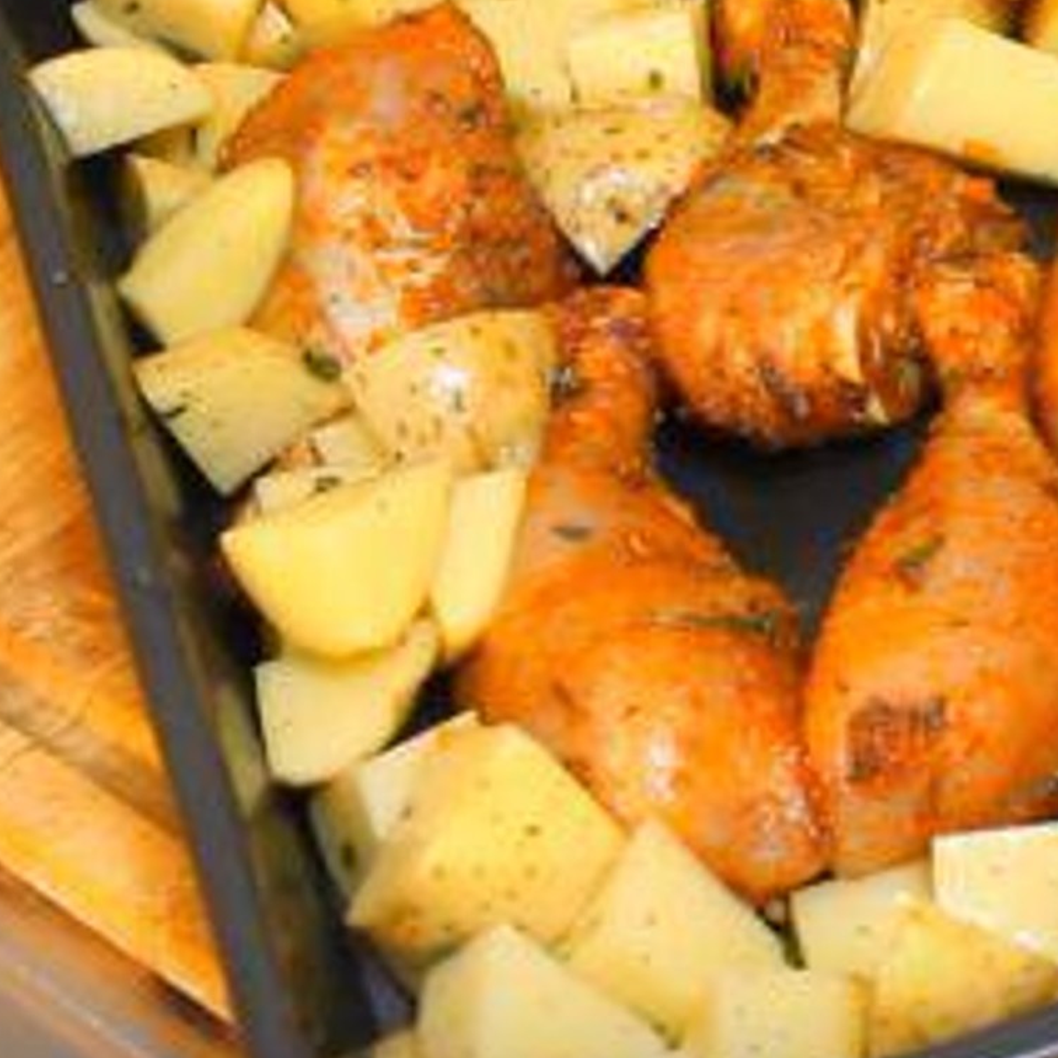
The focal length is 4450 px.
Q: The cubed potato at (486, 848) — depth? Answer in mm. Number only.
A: 774
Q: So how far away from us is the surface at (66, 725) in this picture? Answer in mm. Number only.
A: 862
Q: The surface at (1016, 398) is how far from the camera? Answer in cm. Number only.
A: 85.5
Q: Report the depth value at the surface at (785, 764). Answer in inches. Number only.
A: 31.3
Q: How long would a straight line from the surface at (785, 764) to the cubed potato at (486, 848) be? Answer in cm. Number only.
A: 5.8
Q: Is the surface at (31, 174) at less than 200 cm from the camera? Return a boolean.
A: true
